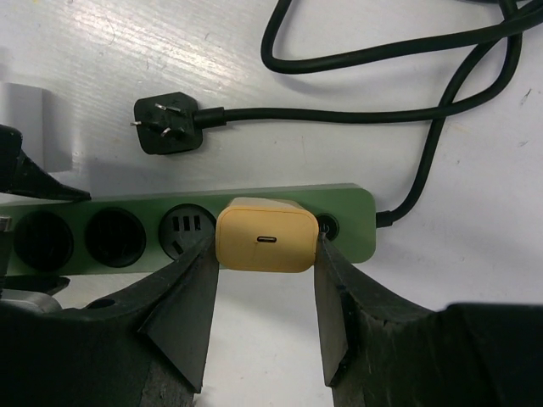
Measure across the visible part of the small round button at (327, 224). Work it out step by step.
True size ≈ 1.6 cm
Edges: (318, 215), (337, 234)
Apparent size = √((337 - 318)² + (234 - 215)²) = 27 px
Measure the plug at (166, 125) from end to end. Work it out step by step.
True size ≈ 3.4 cm
Edges: (161, 95), (171, 153)
Apparent size = √((171 - 161)² + (153 - 95)²) = 59 px
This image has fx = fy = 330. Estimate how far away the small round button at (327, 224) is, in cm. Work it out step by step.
Depth = focal length · true size / apparent size = 330 · 1.6 / 27 = 19.6 cm
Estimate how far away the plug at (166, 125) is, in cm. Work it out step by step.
Depth = focal length · true size / apparent size = 330 · 3.4 / 59 = 19.0 cm
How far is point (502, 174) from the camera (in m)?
0.218
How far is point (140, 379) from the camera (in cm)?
6.7
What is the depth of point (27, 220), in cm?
19.6
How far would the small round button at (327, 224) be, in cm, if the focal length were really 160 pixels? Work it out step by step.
Depth = focal length · true size / apparent size = 160 · 1.6 / 27 = 9.5 cm
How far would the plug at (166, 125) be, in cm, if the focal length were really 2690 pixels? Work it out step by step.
Depth = focal length · true size / apparent size = 2690 · 3.4 / 59 = 155.0 cm
